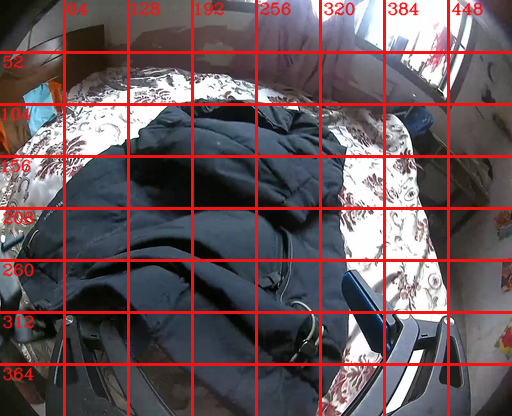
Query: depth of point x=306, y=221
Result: ~30.0 cm.
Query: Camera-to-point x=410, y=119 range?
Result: ~78.9 cm.
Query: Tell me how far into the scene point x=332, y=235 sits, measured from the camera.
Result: ~30.7 cm.
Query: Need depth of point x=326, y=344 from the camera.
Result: ~15.3 cm.
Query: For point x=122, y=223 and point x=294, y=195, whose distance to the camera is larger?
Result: Point x=294, y=195.
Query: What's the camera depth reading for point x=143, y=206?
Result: ~25.9 cm.
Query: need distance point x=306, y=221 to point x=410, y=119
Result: ~112.1 cm.
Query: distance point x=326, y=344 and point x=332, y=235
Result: ~18.9 cm.
